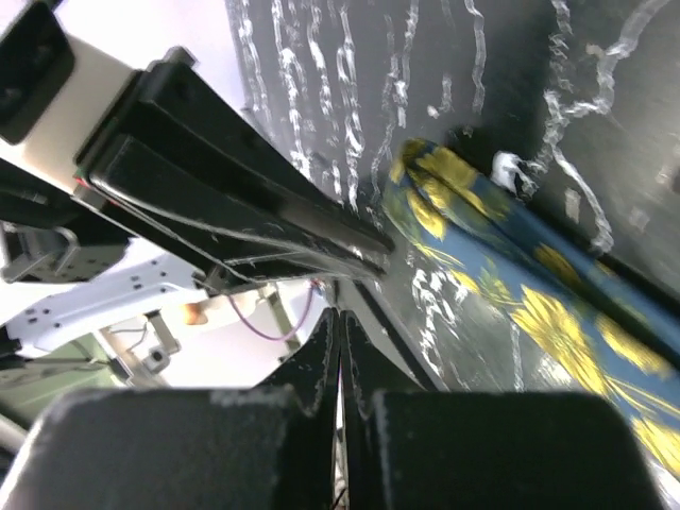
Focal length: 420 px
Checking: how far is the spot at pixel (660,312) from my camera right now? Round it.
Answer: 13cm.
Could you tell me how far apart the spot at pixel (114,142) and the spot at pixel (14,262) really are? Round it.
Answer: 18cm.
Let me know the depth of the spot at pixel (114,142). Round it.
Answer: 16cm.
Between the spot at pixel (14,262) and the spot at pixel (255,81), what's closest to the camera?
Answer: The spot at pixel (14,262).
